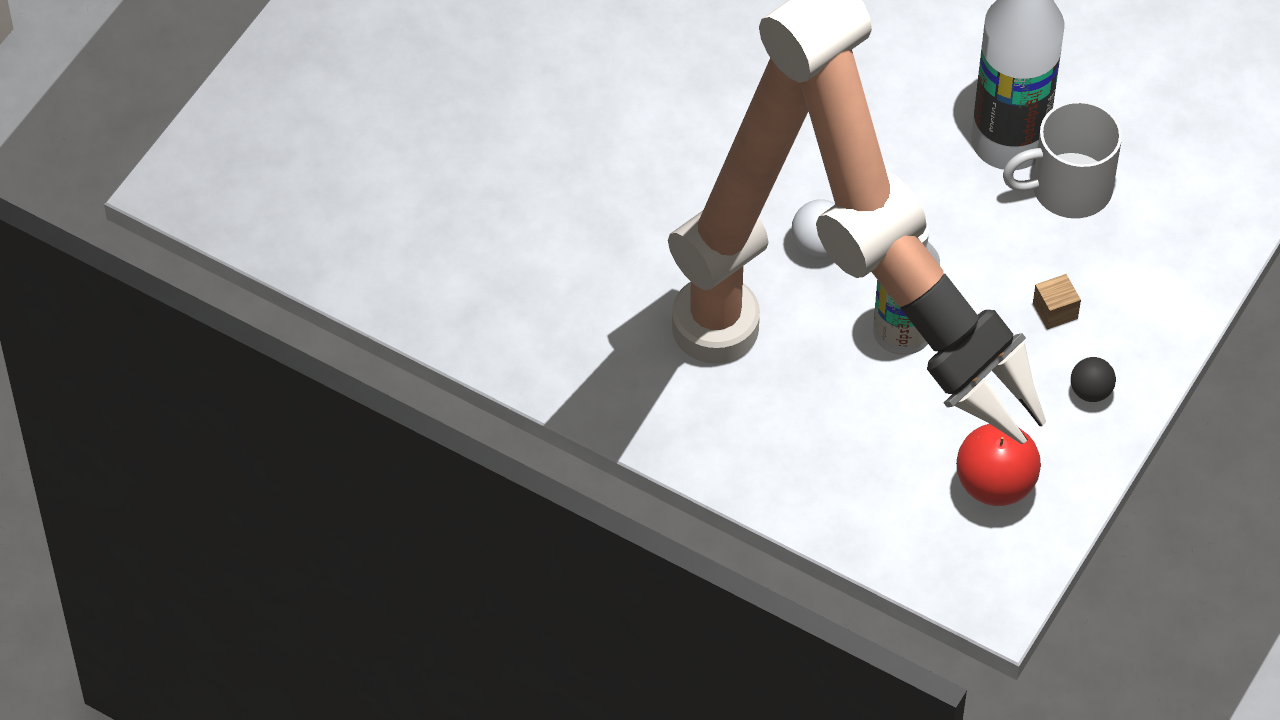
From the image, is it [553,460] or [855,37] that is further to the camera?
[553,460]

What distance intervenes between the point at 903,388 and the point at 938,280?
44.1cm

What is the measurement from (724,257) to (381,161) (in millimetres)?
435

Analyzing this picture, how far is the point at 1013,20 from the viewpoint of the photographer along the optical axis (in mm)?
3895

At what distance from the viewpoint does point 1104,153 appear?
4.048 m

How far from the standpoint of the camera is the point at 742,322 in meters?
3.926

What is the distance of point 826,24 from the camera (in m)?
3.402

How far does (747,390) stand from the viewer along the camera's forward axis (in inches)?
154.57

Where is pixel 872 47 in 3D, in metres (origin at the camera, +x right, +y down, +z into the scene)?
(0.233, -0.314, 4.149)

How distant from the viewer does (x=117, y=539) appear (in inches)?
165.81

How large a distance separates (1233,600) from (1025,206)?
0.827 metres

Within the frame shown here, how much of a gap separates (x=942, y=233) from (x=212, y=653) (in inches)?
35.44

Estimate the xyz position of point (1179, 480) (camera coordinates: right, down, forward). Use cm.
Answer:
(62.3, 13.9, 477.6)

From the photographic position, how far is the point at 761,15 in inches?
164.23

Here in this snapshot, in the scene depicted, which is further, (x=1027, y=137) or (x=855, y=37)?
(x=1027, y=137)

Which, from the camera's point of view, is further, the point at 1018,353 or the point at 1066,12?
the point at 1066,12

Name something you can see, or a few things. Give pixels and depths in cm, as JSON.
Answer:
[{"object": "cube", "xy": [1056, 301], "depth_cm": 394.3}, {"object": "mug", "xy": [1072, 160], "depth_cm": 406.9}]

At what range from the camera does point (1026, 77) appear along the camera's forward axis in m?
3.940
